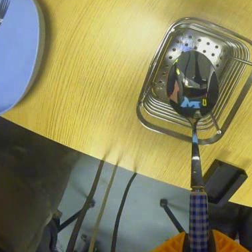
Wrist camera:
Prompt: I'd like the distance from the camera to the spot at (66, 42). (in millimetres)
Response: 265 millimetres.

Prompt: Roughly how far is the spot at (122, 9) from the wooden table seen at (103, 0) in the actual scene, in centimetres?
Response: Somewhere around 3.1 centimetres.

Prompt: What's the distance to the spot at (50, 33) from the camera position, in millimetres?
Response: 264 millimetres or so.

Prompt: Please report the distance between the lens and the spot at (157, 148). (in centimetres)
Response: Depth: 30.6 centimetres.

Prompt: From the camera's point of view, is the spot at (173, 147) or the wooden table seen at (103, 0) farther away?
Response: The spot at (173, 147) sits farther back.

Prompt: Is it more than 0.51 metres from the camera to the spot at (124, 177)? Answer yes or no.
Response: Yes

